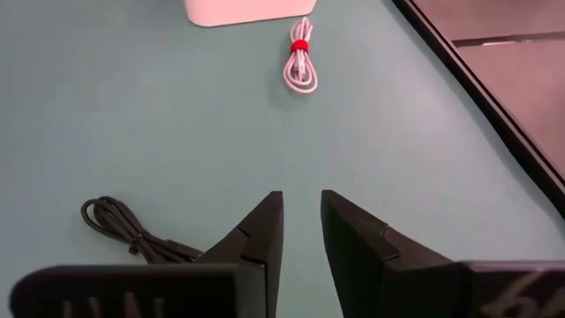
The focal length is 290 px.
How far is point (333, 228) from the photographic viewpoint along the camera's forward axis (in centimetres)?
9.1

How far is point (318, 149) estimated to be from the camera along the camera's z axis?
28.7 centimetres

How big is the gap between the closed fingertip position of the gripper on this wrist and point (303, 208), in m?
0.146

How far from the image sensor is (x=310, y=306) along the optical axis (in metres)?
0.213

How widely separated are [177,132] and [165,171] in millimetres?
44

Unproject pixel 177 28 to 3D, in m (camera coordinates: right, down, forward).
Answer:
(-0.129, -0.160, 0.356)

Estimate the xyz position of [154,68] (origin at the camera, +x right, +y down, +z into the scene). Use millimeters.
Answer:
(-138, -97, 315)

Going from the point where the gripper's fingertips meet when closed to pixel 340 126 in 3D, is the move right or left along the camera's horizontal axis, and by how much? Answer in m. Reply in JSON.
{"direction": "right", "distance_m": 0.053}

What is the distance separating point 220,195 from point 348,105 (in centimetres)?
17.5

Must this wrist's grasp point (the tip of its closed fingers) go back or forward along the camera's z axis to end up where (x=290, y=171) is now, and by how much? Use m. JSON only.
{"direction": "forward", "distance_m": 0.160}

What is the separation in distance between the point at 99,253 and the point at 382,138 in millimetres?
277

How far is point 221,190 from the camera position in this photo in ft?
0.823

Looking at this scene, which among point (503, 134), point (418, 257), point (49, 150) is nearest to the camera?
point (418, 257)

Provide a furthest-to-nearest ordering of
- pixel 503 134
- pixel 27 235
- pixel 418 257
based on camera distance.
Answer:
1. pixel 503 134
2. pixel 27 235
3. pixel 418 257

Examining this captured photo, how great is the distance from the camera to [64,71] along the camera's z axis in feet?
0.971

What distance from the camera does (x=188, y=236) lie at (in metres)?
0.227

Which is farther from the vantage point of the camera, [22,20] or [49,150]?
[22,20]

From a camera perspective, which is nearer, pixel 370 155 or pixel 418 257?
pixel 418 257

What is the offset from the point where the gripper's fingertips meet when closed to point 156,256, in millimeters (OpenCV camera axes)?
(-99, 52, 94)

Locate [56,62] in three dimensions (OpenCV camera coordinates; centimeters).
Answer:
(-23.8, -10.1, 30.2)

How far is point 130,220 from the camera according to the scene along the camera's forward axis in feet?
0.710

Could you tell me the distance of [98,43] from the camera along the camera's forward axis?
324 millimetres

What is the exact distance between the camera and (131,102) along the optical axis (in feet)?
0.944

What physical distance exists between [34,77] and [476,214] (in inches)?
17.99

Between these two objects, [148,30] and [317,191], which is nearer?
[317,191]

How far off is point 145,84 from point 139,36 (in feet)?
0.263

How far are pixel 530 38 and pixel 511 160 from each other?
89.90 inches
